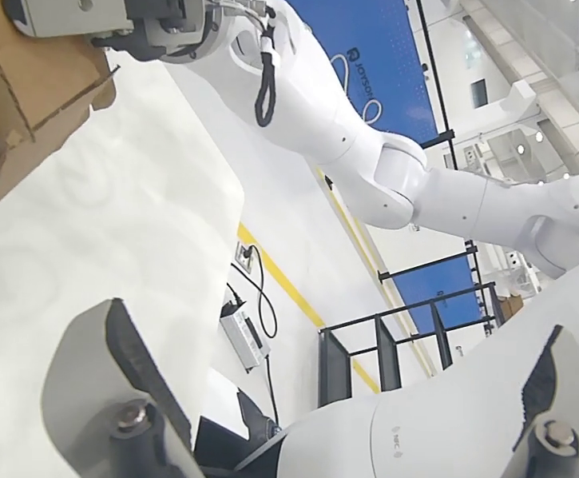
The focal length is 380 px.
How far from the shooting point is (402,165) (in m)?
0.47

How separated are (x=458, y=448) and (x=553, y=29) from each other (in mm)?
6277

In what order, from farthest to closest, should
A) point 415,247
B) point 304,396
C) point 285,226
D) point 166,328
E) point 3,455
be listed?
point 415,247 > point 285,226 > point 304,396 > point 166,328 > point 3,455

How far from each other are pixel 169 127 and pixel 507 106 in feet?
19.16

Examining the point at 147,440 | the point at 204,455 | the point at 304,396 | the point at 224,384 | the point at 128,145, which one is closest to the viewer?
the point at 147,440

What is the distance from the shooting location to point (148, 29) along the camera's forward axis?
0.687ft

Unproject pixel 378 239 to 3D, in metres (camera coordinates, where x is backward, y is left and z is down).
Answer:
(-3.936, -0.916, -0.006)

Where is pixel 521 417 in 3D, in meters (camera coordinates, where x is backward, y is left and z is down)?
(-0.314, -0.221, 0.168)

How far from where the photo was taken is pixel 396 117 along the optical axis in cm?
311.2

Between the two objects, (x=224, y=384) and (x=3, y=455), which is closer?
(x=3, y=455)

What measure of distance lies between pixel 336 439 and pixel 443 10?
262.50 inches

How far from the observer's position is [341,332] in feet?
8.39

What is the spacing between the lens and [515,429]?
312mm

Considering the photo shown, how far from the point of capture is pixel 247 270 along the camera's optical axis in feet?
6.13

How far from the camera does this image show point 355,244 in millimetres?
3728

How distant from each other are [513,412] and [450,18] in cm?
662.4

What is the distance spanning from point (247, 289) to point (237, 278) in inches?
2.85

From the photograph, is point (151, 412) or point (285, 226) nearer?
point (151, 412)

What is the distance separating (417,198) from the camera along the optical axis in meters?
0.49

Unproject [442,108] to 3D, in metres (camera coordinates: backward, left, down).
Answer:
(-3.071, -1.200, -1.039)

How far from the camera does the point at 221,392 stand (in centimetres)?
86.7

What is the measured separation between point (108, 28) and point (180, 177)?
40.3 cm

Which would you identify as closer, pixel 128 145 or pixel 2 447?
pixel 2 447
